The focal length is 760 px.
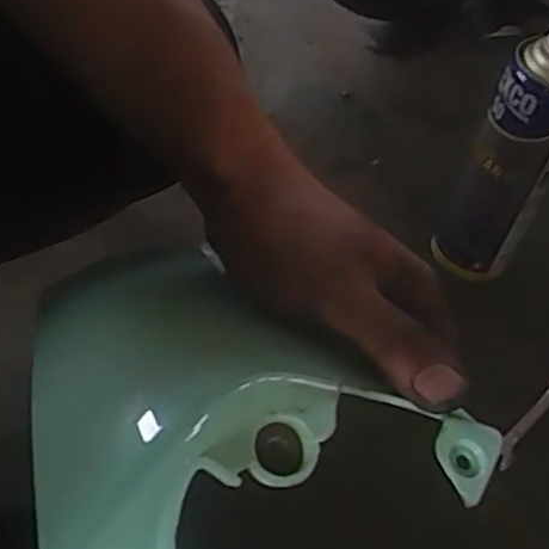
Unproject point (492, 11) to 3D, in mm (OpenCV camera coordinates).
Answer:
(260, -314, 889)

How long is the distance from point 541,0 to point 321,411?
817mm

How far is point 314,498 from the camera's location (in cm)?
58.1

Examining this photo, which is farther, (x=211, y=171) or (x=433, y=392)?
(x=211, y=171)

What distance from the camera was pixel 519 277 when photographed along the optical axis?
871 millimetres

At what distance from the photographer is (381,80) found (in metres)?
0.788

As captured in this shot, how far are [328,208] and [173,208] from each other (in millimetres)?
331

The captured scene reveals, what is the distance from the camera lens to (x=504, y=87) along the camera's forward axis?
510 mm

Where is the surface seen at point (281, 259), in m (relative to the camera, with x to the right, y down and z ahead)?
(0.002, -0.006, 0.282)

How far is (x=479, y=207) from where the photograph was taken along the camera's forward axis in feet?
2.019

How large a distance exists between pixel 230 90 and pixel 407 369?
0.131 meters

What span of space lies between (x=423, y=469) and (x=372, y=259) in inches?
11.17

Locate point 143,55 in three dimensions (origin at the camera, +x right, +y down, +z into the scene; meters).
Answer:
(-0.053, -0.089, 0.308)

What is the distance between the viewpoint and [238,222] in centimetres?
29.5

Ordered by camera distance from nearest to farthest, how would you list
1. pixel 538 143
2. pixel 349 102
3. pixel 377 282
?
pixel 377 282
pixel 538 143
pixel 349 102

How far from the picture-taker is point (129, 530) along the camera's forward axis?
0.208m

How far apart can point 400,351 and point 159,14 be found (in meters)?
0.166

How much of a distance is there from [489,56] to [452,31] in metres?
0.055

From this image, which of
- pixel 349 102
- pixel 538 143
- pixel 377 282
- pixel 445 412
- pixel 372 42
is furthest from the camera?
pixel 372 42

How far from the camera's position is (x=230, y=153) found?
29.5 cm

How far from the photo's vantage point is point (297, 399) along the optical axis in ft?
0.767

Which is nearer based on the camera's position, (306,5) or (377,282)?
(377,282)

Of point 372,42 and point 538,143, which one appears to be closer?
point 538,143
